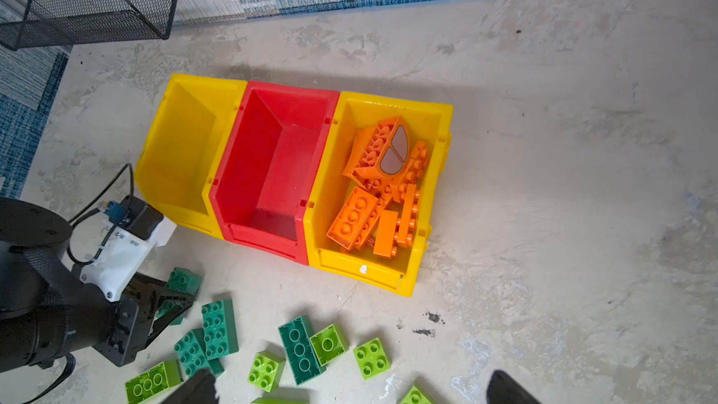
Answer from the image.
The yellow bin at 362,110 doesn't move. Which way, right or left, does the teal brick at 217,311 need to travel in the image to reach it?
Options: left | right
right
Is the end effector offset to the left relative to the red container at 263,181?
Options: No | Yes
No
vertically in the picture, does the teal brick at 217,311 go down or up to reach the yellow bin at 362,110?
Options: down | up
up
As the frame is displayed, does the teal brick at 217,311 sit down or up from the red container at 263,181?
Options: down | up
down
